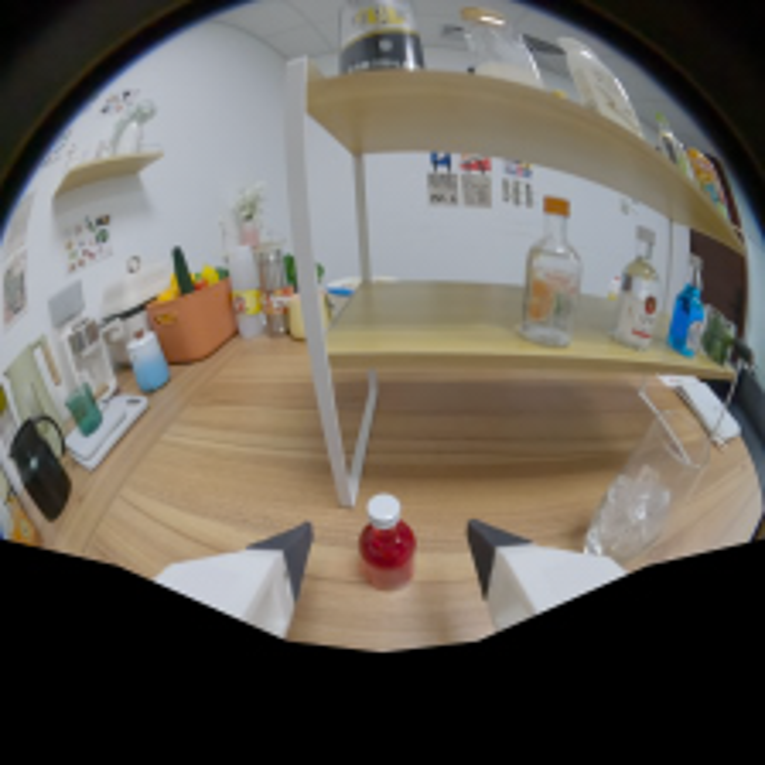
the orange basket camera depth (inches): 20
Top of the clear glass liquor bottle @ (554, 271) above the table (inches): 10
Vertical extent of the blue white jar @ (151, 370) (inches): 4
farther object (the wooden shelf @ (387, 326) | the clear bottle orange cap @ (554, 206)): wooden shelf
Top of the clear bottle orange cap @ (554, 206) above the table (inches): 10
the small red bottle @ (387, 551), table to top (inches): 4
